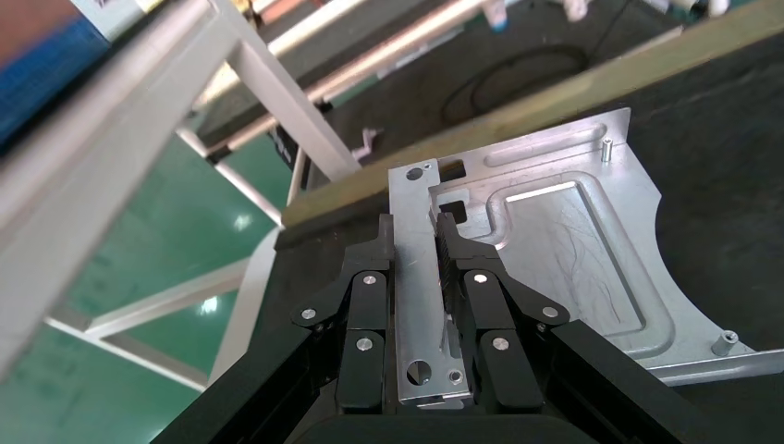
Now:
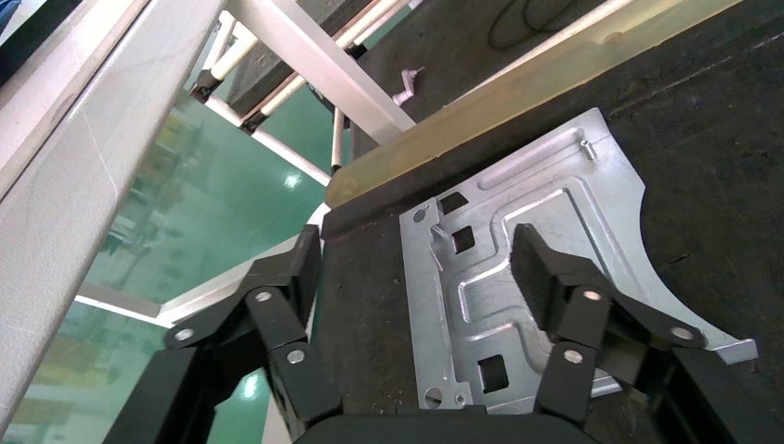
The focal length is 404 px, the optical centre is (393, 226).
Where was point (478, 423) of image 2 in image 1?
on the gripper
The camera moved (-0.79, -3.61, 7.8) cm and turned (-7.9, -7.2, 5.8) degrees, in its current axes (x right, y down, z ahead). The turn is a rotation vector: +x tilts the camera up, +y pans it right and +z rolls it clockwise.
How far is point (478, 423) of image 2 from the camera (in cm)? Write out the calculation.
Match in image 1: it moves with the camera, so can't triangulate
Depth ≈ 7.0 cm
